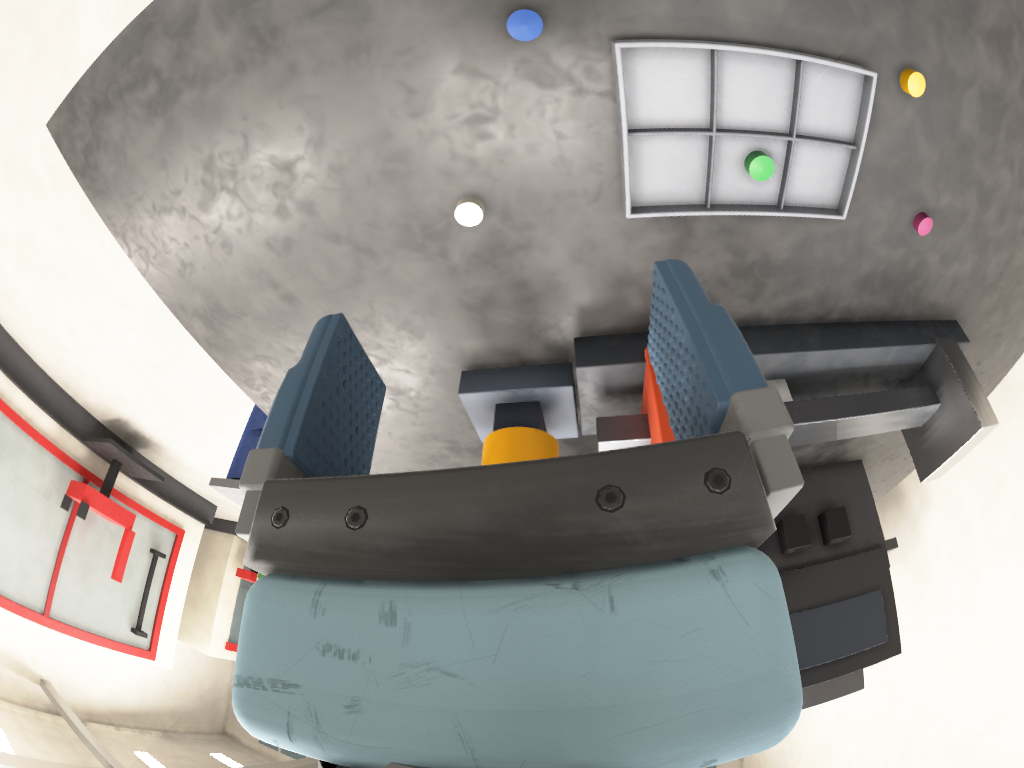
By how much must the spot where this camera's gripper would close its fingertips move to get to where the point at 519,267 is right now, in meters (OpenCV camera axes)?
(0.011, -0.104, 0.290)

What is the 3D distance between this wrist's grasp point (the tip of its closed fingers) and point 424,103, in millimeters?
271

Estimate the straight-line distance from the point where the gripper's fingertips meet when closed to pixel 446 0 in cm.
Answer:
28.1

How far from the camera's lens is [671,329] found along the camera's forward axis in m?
0.103

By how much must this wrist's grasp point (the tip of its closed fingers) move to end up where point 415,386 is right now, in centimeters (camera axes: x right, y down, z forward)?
(-13.8, 2.1, 46.7)

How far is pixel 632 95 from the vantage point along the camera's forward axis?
0.866 ft

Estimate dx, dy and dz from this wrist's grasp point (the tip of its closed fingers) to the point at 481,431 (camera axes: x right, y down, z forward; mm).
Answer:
(-42, 87, 481)

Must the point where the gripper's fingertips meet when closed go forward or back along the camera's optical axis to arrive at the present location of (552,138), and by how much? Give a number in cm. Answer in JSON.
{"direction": "forward", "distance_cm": 17.5}

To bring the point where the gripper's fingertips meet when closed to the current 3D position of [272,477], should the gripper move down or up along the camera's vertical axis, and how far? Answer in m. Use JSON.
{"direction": "down", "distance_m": 0.039}

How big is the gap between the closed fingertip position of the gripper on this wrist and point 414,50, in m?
0.277

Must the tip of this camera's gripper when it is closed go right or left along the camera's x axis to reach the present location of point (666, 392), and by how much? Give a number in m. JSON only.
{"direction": "right", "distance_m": 0.049}

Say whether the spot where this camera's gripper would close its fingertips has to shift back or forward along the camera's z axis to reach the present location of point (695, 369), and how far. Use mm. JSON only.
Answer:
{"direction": "back", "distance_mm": 41}

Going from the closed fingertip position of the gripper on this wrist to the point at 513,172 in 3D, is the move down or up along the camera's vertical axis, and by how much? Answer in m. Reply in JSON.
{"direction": "up", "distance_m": 0.169}

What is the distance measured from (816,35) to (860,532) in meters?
0.933

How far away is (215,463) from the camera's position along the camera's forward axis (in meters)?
3.390

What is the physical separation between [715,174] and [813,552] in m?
0.792

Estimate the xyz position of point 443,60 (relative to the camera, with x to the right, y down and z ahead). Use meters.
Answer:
(-0.053, -0.252, 0.252)

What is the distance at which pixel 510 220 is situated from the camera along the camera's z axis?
1.230ft

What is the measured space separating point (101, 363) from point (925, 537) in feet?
19.963

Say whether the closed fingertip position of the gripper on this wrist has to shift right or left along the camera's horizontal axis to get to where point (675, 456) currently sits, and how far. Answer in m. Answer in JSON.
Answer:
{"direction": "right", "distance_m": 0.030}
